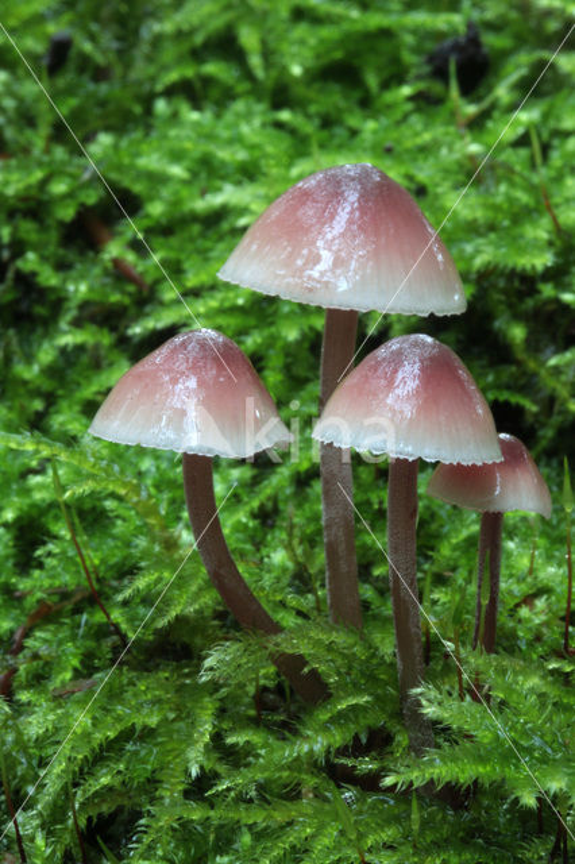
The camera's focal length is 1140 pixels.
1. How distant is the mushroom cluster at (358, 407) from the surface at (544, 587)?
The direct distance between the surface at (544, 587) and the mushroom cluster at (358, 407) works out to 2.6 inches.
2. Could you figure out which of the mushroom cluster and the surface at (80, 594) is farther away?
Between the mushroom cluster and the surface at (80, 594), the one lying at greater depth is the surface at (80, 594).
3. depth from camera for the surface at (521, 532)
The distance between the lens and the surface at (521, 532) is 8.2 inches.
